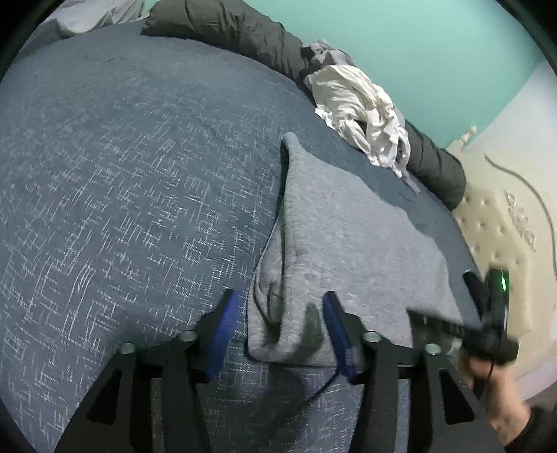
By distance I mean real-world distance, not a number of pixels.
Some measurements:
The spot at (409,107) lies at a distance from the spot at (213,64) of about 109.2 centimetres.
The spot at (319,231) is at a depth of 20.0 centimetres.
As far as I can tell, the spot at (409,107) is 89.3 centimetres from the camera.
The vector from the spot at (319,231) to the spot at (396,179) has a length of 60.5 centimetres.
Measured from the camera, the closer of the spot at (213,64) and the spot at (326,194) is the spot at (326,194).
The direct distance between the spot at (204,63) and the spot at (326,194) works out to 45.4 centimetres.
